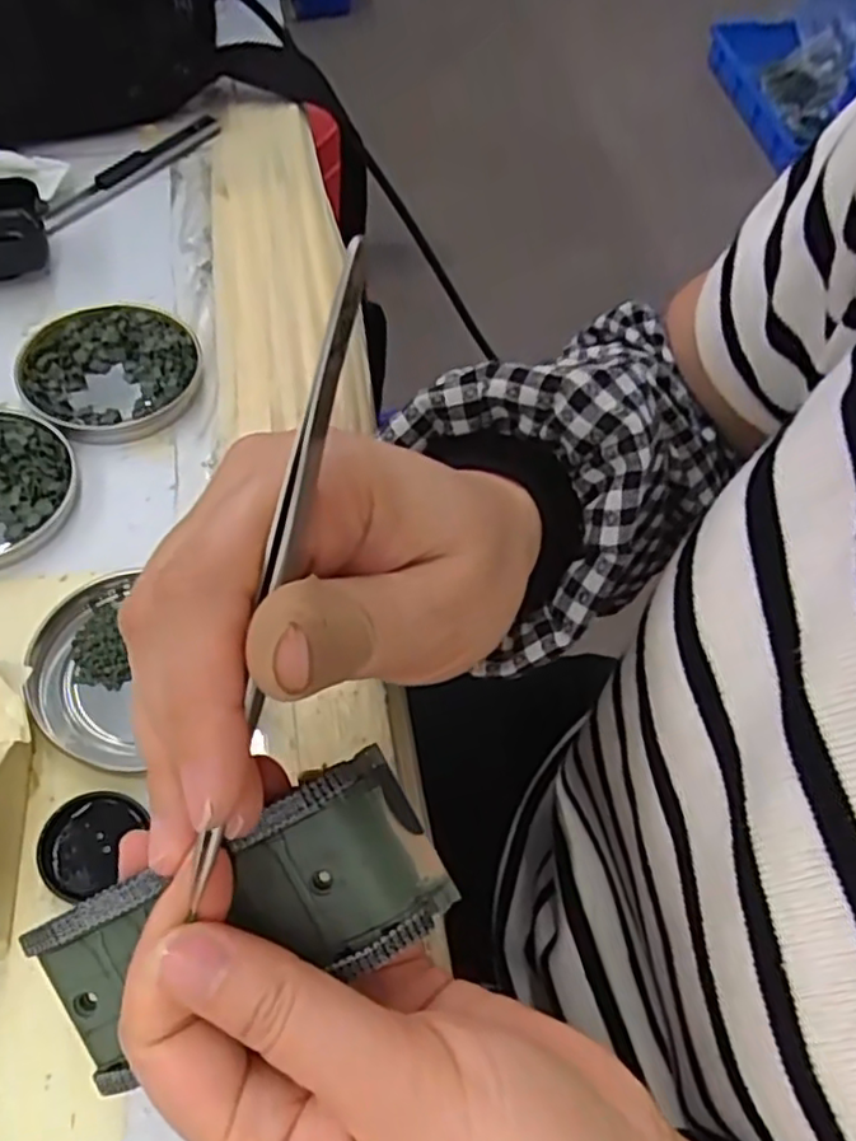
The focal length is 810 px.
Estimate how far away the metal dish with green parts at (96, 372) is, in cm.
35.5
